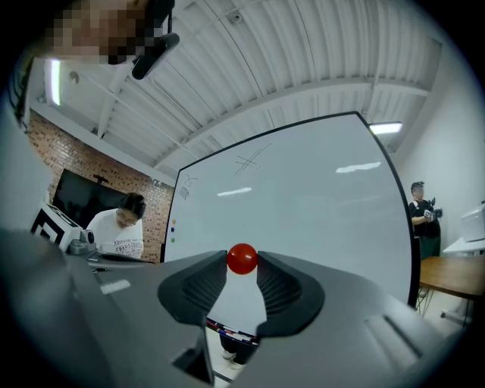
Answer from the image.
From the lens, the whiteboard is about 33.6cm away.
